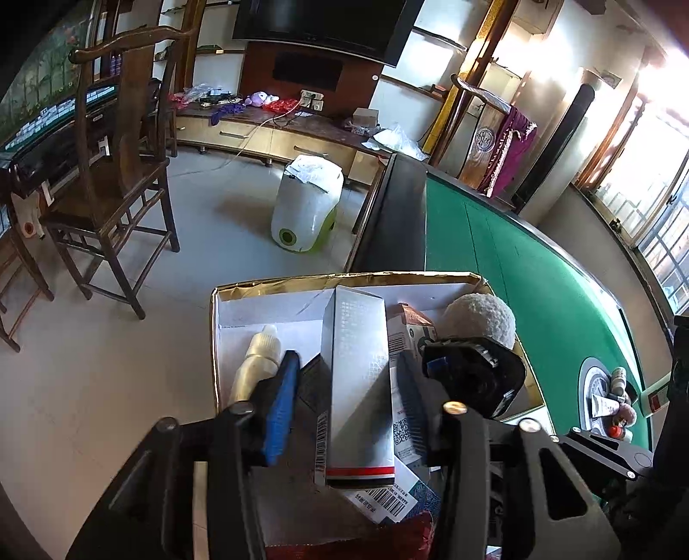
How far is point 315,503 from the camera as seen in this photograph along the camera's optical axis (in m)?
0.110

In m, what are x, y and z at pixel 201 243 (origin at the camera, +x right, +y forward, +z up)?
(-0.684, 1.108, 0.230)

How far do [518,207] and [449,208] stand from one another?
1640mm

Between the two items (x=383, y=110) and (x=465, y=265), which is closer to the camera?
(x=465, y=265)

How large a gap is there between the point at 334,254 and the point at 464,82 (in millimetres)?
981

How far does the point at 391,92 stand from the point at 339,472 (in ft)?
6.858

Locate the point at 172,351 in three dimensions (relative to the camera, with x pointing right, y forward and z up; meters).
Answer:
(-0.632, 0.801, -0.217)

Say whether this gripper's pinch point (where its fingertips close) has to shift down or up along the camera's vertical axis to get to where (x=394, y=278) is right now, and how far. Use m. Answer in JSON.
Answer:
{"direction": "up", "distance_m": 0.044}

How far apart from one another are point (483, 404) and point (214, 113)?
205.5cm

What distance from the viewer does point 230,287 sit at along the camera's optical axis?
0.129m

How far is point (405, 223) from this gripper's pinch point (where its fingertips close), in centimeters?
22.9

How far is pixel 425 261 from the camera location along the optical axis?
10.96 inches

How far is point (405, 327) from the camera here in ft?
0.598

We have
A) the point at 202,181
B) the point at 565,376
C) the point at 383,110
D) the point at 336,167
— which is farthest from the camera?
the point at 383,110

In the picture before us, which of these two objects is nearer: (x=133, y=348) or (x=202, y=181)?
(x=133, y=348)

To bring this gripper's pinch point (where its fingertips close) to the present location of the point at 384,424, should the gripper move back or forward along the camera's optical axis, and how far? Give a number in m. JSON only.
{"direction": "back", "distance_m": 0.039}

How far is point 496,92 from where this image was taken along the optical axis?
1217mm

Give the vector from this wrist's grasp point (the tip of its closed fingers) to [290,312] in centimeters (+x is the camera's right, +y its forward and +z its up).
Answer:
(-3.2, 2.6, 2.2)

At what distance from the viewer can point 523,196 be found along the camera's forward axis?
1.472 metres

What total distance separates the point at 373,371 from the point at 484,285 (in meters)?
0.161

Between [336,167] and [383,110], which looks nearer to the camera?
[336,167]

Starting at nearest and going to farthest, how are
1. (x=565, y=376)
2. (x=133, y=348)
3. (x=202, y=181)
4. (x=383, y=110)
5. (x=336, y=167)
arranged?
(x=565, y=376)
(x=133, y=348)
(x=336, y=167)
(x=202, y=181)
(x=383, y=110)

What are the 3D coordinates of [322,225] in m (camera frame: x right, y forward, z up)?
(-0.106, 1.185, 0.305)

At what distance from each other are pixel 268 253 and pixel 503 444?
122.5cm

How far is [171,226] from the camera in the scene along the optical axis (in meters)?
0.933

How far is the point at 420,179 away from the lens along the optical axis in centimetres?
41.1

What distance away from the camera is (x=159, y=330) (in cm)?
82.1
